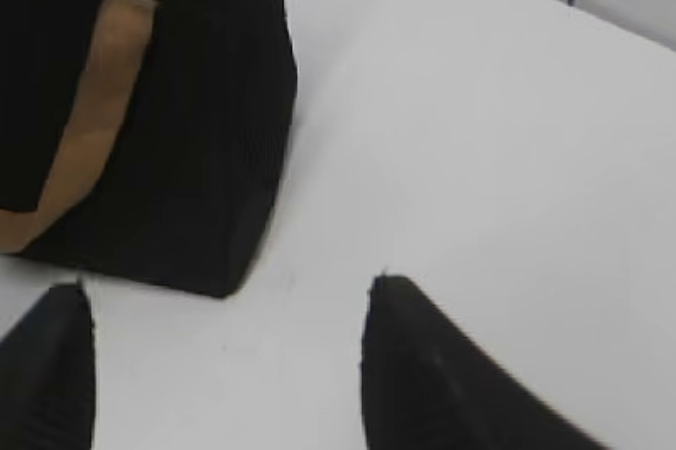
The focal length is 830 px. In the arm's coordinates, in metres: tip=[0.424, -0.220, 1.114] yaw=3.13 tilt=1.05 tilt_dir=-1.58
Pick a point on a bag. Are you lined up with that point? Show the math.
Bag: at (34, 56)
Going straight down, the gripper lands: below the image
Gap right in the image ≈ -0.092 m
Gap up in the image ≈ 0.235 m
Image right, in the arm's axes = (cos(yaw), sin(yaw)) = (cos(3.13), sin(3.13)) = (-1.000, 0.012)
Image up, in the arm's axes = (-sin(yaw), cos(yaw)) = (-0.012, -1.000)
Move = gap right * image right + gap up * image up = -0.092 * (-1.000, 0.012) + 0.235 * (-0.012, -1.000) = (0.089, -0.236) m
Target = tip + move = (0.424, -0.220) + (0.089, -0.236) = (0.513, -0.456) m
Distance to move = sqrt(0.089^2 + (-0.236)^2) = 0.252 m
Lined up (within 0.02 m)? 0.252 >= 0.02, so no
